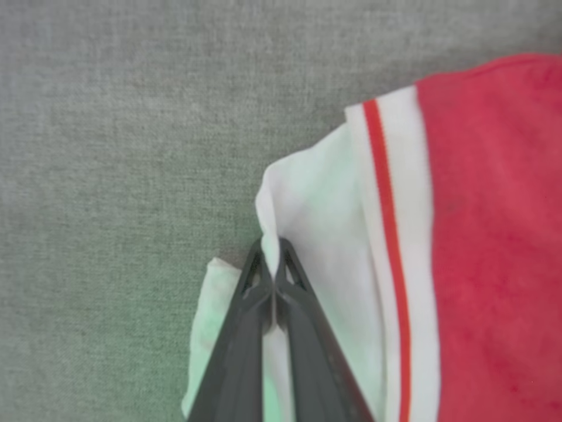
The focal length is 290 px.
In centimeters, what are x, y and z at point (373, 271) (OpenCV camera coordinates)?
(3.1, 2.1, 9.7)

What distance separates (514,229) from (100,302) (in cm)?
14.2

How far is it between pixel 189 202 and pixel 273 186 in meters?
0.028

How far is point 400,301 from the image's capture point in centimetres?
9.6

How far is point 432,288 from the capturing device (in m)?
0.095

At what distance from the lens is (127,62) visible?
9.2 cm

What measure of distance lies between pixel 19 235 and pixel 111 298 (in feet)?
0.134

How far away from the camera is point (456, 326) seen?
9.6cm

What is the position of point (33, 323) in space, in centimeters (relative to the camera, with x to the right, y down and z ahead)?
(-9.4, 4.3, 10.1)

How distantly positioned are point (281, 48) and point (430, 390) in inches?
4.98

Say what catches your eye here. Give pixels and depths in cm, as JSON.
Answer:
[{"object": "white sleeve", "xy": [311, 223], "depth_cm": 9.9}]

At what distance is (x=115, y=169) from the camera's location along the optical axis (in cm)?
9.5

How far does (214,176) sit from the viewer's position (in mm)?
94

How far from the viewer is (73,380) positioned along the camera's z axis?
0.103 meters

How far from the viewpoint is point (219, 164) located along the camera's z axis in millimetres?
94
